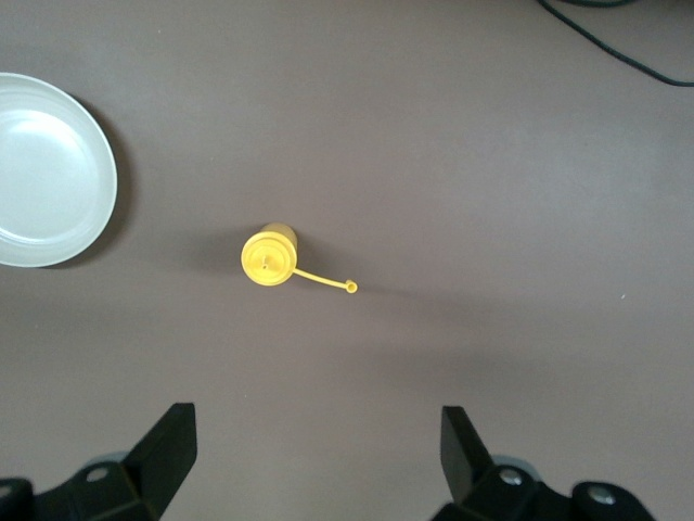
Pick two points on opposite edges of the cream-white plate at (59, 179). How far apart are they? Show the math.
Actual span: about 18.1 cm
Edge pixels: (58, 89), (58, 262)
Apparent span = 262 - 89 = 173 px
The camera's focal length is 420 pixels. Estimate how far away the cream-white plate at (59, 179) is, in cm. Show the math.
Distance from the camera = focal length * actual span / apparent span = 420 * 18.1 / 173 = 43.9 cm
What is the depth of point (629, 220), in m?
0.53
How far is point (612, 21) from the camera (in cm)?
48.9
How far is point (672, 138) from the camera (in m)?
0.52
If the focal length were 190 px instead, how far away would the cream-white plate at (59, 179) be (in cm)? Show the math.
Distance from the camera = focal length * actual span / apparent span = 190 * 18.1 / 173 = 19.9 cm
